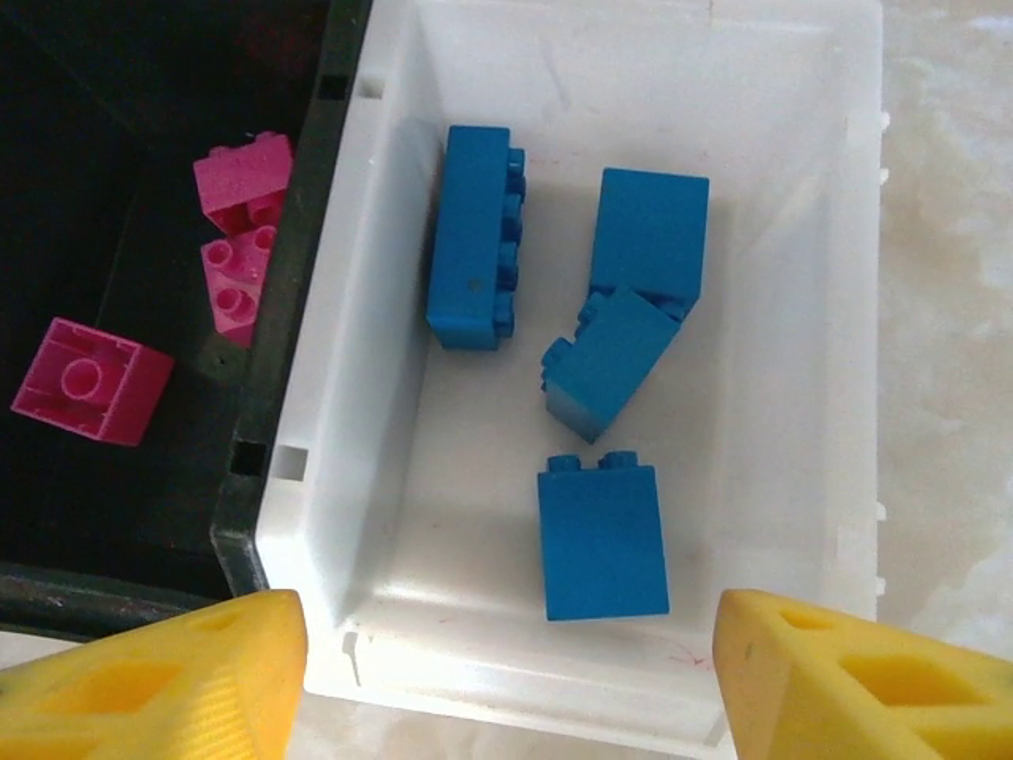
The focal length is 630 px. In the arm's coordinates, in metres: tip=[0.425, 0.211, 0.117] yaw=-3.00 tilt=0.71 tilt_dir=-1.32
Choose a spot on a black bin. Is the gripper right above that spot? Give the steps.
Black bin: at (95, 159)
Going straight down, the gripper lands at: (534, 589)
Gap right in the picture: about -0.148 m
Gap up in the picture: about 0.140 m
Picture right, in the arm's axes = (cos(yaw), sin(yaw)) = (cos(-3.00), sin(-3.00)) = (-0.990, -0.141)
Picture up, in the arm's axes = (-sin(yaw), cos(yaw)) = (0.141, -0.990)
Move = gap right * picture right + gap up * picture up = -0.148 * (-0.990, -0.141) + 0.140 * (0.141, -0.990) = (0.166, -0.118) m
Goal = tip + move = (0.425, 0.211) + (0.166, -0.118) = (0.591, 0.093) m
Distance to move = sqrt(0.166^2 + (-0.118)^2) = 0.204 m
Lined up (within 0.02 m)? 0.204 >= 0.02, so no
